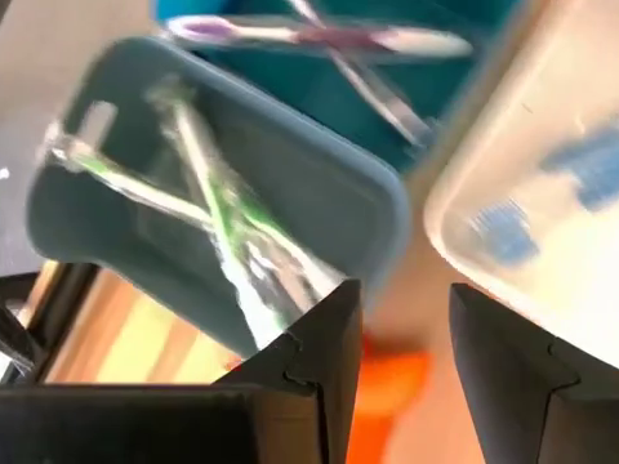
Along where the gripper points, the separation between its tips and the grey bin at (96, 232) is 14.1 centimetres.
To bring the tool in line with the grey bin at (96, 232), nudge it left.
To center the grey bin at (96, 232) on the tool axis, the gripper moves 17.6 centimetres left and 2.9 centimetres down.
